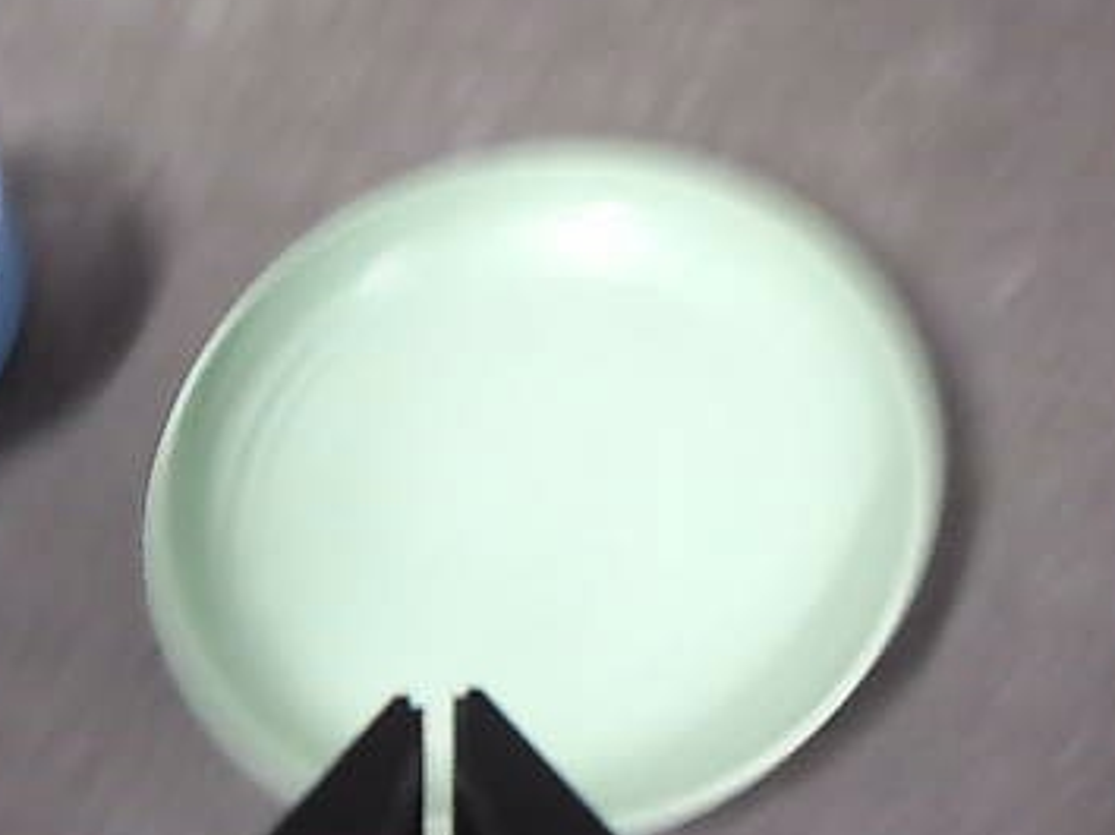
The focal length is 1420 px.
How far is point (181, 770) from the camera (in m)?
0.37
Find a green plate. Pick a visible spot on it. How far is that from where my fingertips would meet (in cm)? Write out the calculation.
Where the fingertips would meet: pixel (442, 740), depth ≈ 12.3 cm
Green plate: pixel (565, 433), depth ≈ 38.6 cm
Ahead = object depth − fingertip depth = 38.6 − 12.3 = 26.3 cm
Right of the fingertips ≈ 3.6 cm
Down from the fingertips ≈ -2.0 cm
Total distance = √(ahead² + right² + down²) = √(26.3² + 3.6² + (-2.0)²) = 26.6 cm
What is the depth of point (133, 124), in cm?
49.4
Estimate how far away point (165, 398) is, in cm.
43.1
